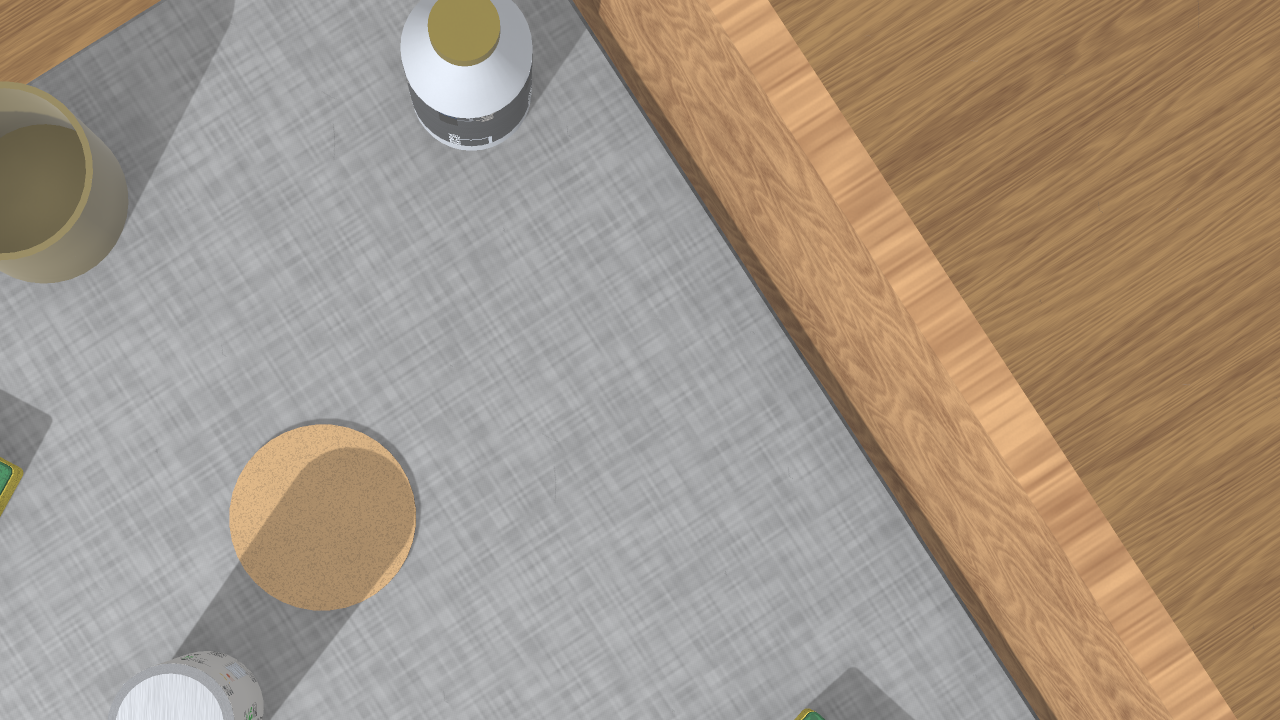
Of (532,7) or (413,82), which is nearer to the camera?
(413,82)

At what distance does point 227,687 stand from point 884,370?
1.014 feet

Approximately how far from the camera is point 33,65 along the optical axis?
1.955 metres

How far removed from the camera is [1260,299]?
1983mm

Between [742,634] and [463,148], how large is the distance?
26.4 cm

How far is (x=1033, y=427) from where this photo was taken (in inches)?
39.53

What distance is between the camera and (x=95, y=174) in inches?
45.92

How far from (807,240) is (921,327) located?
0.416 ft

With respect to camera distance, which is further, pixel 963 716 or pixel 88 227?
pixel 963 716

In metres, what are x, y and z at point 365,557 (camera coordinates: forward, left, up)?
(1.253, 0.128, -0.092)

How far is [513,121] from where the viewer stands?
1.237 metres

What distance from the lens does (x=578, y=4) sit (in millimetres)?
1336

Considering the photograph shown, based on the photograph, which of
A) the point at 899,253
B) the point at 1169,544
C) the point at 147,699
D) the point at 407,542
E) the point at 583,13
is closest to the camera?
the point at 899,253

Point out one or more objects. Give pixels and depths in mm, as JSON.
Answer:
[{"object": "bottle", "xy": [468, 70], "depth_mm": 1132}]

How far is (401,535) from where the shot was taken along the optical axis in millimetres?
1255

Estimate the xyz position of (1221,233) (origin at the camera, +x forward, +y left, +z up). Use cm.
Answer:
(198.5, -43.0, 9.4)

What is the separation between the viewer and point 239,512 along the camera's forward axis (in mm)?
1252

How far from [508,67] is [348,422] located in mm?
209
